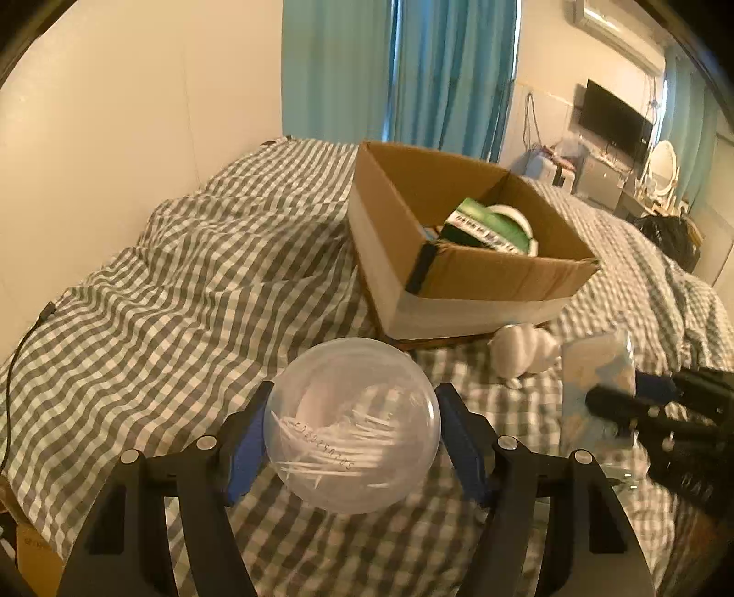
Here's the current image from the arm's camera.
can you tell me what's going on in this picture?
a gripper is holding a round clear container with thin white sticks inside over a checkered bedspread, with an open cardboard box behind it and a second gripper off to the right.
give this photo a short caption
gripper holding a round clear container
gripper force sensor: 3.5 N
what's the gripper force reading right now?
3.5 N
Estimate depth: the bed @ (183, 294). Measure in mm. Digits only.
266
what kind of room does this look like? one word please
bedroom
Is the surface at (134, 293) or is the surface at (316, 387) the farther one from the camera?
surface at (134, 293)
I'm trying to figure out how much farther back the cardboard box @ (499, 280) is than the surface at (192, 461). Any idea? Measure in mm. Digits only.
109
